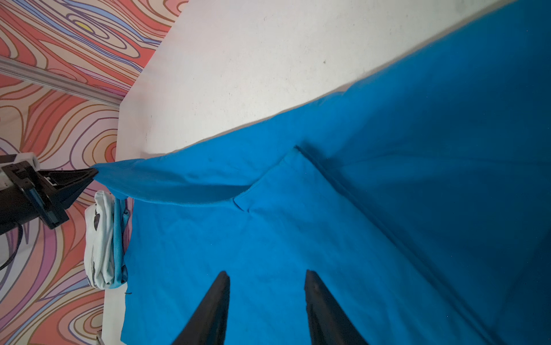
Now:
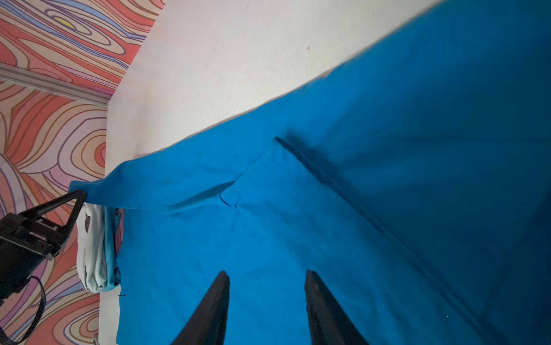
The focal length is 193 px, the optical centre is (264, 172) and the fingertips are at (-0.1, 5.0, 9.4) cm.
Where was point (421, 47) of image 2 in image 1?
[438, 69]
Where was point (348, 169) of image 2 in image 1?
[362, 180]
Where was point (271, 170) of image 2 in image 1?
[288, 177]
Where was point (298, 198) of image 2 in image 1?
[312, 206]
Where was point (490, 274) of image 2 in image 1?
[501, 289]
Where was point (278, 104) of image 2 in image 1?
[294, 114]
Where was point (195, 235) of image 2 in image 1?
[204, 237]
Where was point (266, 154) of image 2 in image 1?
[285, 161]
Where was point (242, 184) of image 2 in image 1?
[257, 190]
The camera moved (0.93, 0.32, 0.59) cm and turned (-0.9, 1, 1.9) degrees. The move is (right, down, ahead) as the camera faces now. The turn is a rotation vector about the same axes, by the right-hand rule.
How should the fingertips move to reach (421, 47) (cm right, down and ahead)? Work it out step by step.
Match in image 1: (438, 69)
Lens distortion: small
With the camera's turn undone = (438, 69) rotated by (0.9, -1, -1.9) degrees = (430, 61)
Parallax in y = 61 − 47 = 14 px
Pixels from centre = 61 − 172 = -111 px
Depth = (focal length × move down − pixels from centre × move ahead) ÷ parallax = (193 × 0.32 − (-111) × 0.59) ÷ 14 = (61.76 − (-65.49)) ÷ 14 = 127.25 ÷ 14 = 9.1 cm
Right of the camera ≈ 7.4 cm
Down from the camera ≈ -5.5 cm
Offset = (right, down, depth) − fingertips = (7.4, -5.5, 9.1) − (-0.1, 5.0, 9.4) = (7.5, -10.5, -0.3) cm
If I closed now, would that point be between the fingertips? no
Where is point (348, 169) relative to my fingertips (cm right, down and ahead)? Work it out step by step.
Match in image 1: (362, 180)
Lens distortion: small
With the camera's turn undone = (362, 180) rotated by (0.9, -1, -1.9) degrees = (358, 174)
Parallax in x = 358 − 348 = 10 px
Pixels from centre = 358 − 264 = 94 px
Depth = (focal length × move right − pixels from centre × move ahead) ÷ parallax = (193 × 0.93 − 94 × 0.59) ÷ 10 = (179.49 − 55.46) ÷ 10 = 124.03 ÷ 10 = 12.4 cm
Right of the camera = (x − centre x) × depth ÷ focal length = (348 − 264) × 12.4 ÷ 193 = 5.4 cm
Down from the camera = (y − centre y) × depth ÷ focal length = (169 − 172) × 12.4 ÷ 193 = -0.2 cm
Offset = (right, down, depth) − fingertips = (5.4, -0.2, 12.4) − (-0.1, 5.0, 9.4) = (5.5, -5.2, 3.0) cm
If I closed now, would that point be between the fingertips? no
